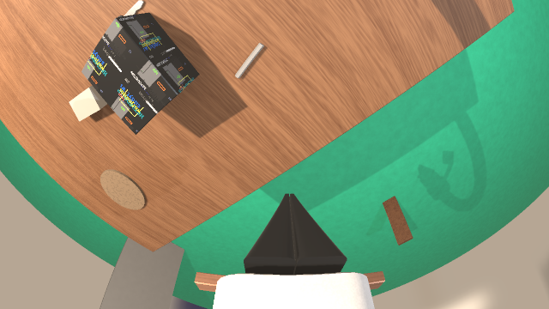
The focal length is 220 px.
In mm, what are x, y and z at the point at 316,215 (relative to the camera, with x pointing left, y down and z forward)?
(-337, 498, 1726)

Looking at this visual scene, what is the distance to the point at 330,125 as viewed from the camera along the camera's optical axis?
240mm

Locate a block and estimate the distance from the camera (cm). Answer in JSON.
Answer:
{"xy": [87, 103], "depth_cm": 20.0}

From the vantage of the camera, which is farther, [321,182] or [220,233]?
[220,233]

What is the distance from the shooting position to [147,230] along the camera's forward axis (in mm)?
391

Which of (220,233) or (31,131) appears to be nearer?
(31,131)

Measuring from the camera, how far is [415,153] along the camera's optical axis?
1331 mm

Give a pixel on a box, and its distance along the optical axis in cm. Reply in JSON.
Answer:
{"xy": [137, 69], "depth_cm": 14.6}

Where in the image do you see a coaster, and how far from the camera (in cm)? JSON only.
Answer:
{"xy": [123, 189], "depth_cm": 31.1}

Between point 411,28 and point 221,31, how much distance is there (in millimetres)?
188

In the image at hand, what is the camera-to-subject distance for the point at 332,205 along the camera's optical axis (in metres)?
1.648

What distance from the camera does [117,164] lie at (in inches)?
11.16

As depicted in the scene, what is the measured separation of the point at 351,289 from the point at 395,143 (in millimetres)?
1447

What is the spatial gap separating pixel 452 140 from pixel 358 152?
77.6 cm

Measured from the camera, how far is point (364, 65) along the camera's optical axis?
197mm

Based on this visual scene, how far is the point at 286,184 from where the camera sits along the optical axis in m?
1.514

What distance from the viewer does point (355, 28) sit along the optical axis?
6.90 inches

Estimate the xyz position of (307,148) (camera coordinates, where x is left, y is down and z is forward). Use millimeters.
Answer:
(-39, -7, 260)

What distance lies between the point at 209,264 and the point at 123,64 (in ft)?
8.975

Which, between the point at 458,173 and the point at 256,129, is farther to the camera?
the point at 458,173
